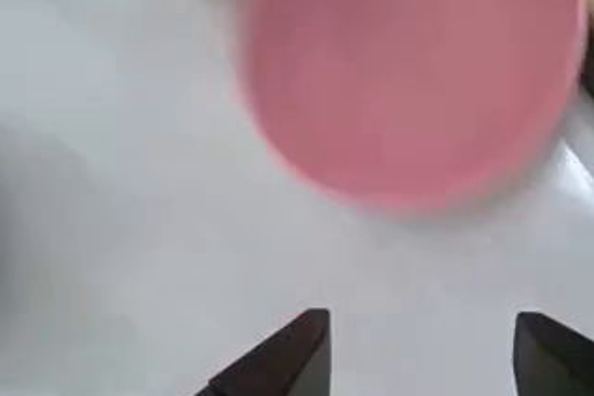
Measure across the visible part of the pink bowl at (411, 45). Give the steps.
Actual span: about 15.1 cm
Edge pixels: (240, 52), (583, 52)
Span in pixels = 583 - 240 = 343 px
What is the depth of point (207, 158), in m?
0.374
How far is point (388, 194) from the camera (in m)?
0.267
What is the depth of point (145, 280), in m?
0.385
